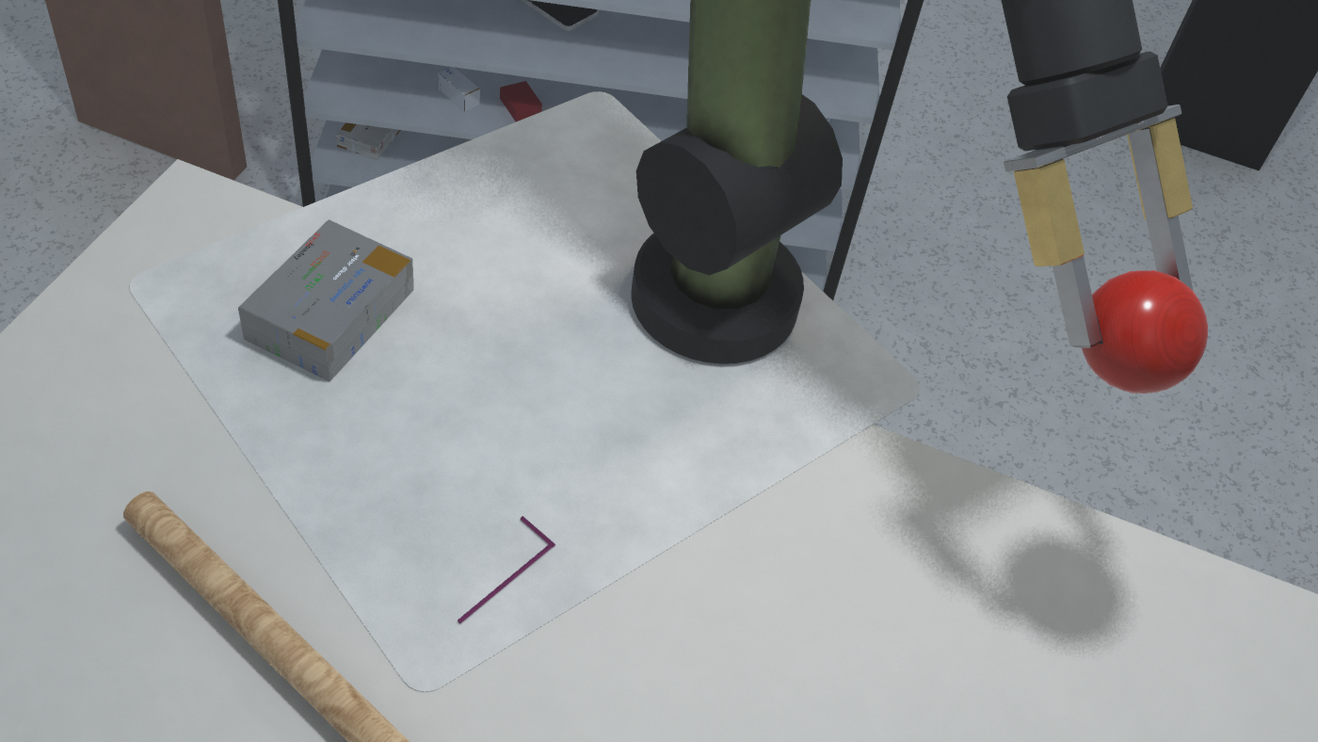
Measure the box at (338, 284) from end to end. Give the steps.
Real span ≈ 11.6 cm
Edge pixels: (274, 354), (377, 242)
Apparent span = √((377 - 274)² + (354 - 242)²) = 152 px
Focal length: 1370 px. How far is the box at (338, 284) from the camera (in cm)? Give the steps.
Distance = focal length · real span / apparent span = 1370 · 11.6 / 152 = 104.6 cm
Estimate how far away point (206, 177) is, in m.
1.120
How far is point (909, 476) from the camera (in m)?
1.001
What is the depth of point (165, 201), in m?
1.097
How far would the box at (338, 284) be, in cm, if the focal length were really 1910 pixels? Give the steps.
Distance = focal length · real span / apparent span = 1910 · 11.6 / 152 = 145.8 cm
